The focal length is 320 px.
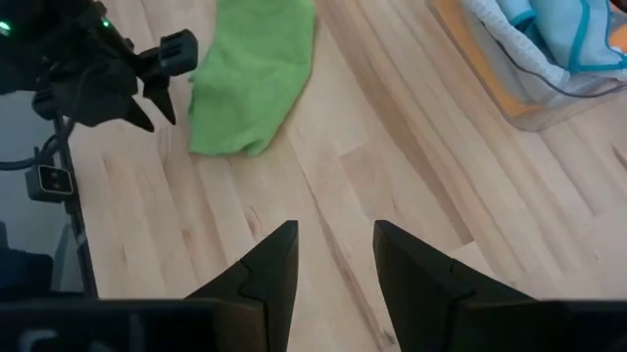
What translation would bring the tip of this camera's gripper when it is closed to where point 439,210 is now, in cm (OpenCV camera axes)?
(13.2, 1.8, 24.2)

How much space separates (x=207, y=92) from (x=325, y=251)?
27.2 centimetres

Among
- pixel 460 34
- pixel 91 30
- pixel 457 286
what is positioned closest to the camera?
pixel 457 286

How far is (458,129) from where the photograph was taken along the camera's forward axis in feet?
1.200

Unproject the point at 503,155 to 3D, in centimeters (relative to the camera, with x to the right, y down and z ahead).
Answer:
(21.3, -2.5, 34.8)

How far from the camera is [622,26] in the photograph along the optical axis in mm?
323

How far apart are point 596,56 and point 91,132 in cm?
66.1

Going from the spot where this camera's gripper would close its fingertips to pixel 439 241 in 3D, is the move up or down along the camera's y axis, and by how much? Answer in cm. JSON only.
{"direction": "down", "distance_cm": 5.0}

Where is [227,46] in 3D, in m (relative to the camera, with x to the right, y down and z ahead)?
(-0.124, -0.196, 0.470)

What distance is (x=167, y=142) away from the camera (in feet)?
1.520

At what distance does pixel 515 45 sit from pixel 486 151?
11.8 centimetres

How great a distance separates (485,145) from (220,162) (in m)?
0.329

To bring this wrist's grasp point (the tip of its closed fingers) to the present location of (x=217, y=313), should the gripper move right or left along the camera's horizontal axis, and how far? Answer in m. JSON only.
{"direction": "left", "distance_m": 0.021}

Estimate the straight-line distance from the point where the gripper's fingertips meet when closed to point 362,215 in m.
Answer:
0.267

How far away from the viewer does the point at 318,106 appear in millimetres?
416

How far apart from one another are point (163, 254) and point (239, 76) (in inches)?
10.58

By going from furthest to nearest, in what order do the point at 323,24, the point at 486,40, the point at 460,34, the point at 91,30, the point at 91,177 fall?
1. the point at 91,177
2. the point at 323,24
3. the point at 460,34
4. the point at 486,40
5. the point at 91,30

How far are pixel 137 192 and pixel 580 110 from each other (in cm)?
56.2

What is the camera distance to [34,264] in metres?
0.983

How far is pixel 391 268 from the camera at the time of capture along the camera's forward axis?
3.51 inches

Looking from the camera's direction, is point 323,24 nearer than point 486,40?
No

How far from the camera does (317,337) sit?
352mm

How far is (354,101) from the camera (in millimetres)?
405

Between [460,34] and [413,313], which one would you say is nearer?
[413,313]

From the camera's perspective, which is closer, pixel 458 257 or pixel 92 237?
pixel 458 257

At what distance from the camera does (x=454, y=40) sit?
0.389 metres

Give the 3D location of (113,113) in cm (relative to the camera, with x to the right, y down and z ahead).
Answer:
(-18.9, -6.2, 30.1)
